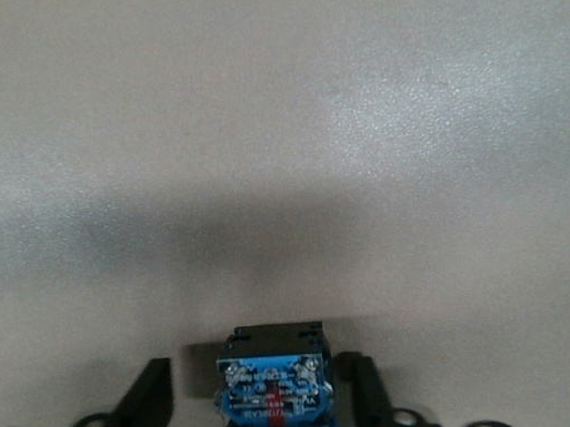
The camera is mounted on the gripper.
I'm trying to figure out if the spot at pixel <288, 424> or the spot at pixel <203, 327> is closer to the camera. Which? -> the spot at pixel <288, 424>
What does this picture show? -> A plain greyish surface with soft shadows and a shiny patch, and a small black and blue object with a patterned front between two black gripper fingers at the bottom edge.
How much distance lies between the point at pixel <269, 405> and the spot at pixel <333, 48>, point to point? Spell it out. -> twelve centimetres
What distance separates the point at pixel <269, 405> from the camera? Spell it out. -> thirteen centimetres
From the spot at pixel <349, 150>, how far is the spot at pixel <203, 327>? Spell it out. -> eight centimetres
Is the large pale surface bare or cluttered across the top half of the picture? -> Bare
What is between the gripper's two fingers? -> A small black and blue object
